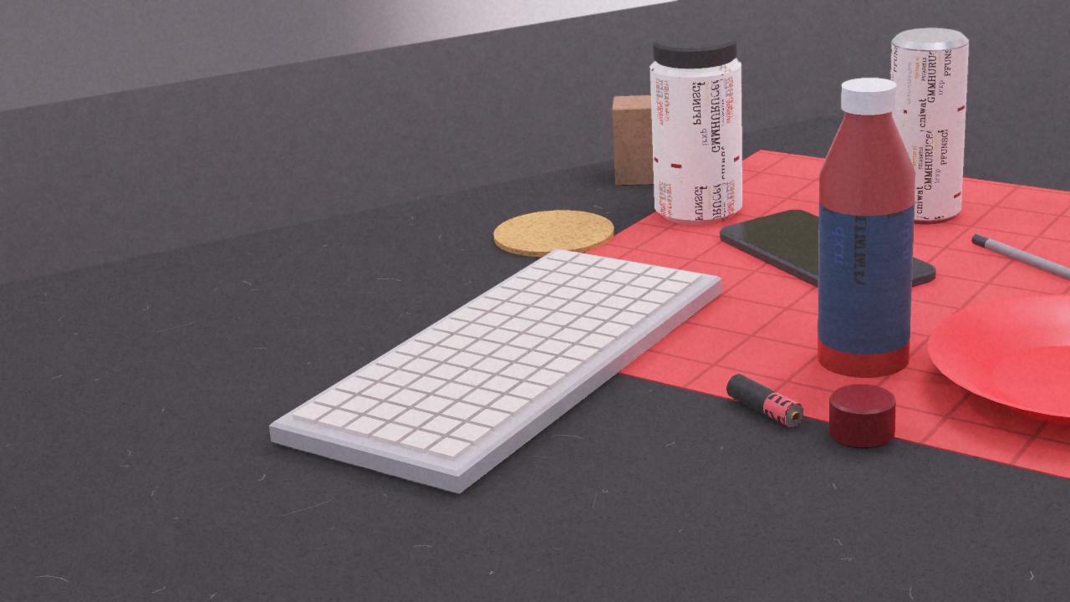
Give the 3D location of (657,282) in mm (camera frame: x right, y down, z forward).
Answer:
(80, -12, 1036)

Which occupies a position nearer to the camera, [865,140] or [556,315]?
[865,140]

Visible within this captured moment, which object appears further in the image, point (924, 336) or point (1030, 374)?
point (924, 336)

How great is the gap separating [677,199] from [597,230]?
0.06m

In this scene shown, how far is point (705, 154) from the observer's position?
3.785ft

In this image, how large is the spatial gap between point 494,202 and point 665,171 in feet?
0.52

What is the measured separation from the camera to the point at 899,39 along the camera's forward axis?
1.12 meters

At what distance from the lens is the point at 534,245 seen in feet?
3.77

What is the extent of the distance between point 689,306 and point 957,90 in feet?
0.89

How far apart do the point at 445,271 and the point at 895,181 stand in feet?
1.19

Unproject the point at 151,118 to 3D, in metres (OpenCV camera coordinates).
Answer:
(-1.209, -0.576, 5.003)

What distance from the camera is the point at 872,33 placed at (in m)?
5.47

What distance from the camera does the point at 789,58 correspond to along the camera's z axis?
5217mm

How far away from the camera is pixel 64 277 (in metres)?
1.16

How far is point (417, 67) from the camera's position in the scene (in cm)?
541.3

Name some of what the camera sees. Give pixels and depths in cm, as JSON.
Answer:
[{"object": "keyboard", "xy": [496, 369], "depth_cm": 92.6}, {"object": "cylinder", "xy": [862, 415], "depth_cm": 83.7}]

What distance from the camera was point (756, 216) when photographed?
1.19 m

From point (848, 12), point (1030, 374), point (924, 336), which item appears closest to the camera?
point (1030, 374)
